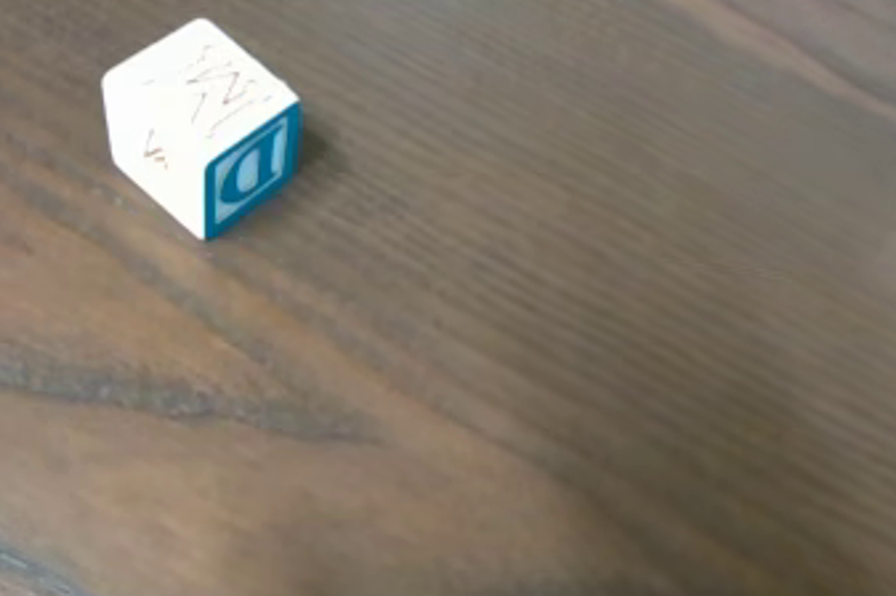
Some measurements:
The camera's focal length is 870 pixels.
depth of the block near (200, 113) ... 17.7 cm
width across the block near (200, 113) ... 4.2 cm
